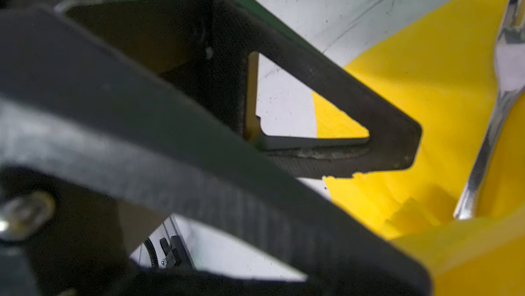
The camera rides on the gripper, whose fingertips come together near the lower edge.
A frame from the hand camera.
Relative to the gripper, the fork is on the right.
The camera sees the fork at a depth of 12 centimetres.
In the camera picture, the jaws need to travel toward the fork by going up.
